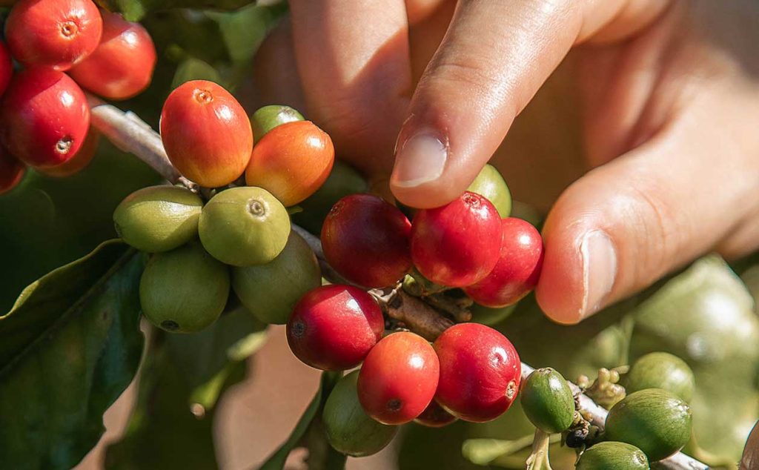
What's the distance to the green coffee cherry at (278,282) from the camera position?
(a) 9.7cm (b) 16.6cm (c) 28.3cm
b

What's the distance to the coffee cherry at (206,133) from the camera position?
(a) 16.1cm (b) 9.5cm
a

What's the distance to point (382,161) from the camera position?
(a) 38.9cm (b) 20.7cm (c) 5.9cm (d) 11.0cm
b

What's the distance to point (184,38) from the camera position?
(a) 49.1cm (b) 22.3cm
b

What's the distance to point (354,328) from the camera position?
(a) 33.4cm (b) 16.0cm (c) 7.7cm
b

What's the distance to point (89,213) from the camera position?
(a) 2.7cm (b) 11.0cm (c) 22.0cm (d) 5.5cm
c

